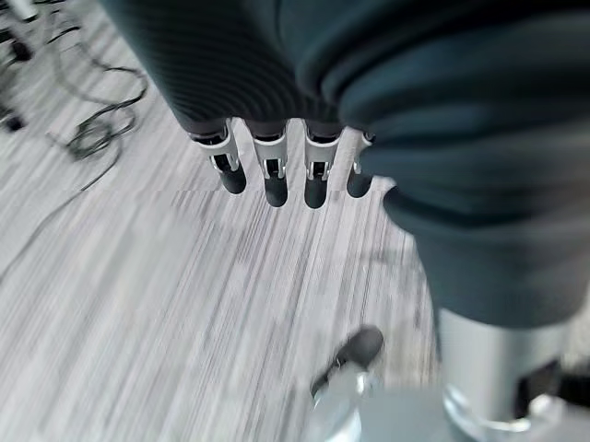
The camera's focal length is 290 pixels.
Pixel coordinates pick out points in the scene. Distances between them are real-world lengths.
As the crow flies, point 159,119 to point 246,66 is 88.8 cm.
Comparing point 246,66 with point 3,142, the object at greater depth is point 3,142.
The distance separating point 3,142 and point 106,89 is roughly 31.8 cm.
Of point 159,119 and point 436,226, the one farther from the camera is point 159,119.
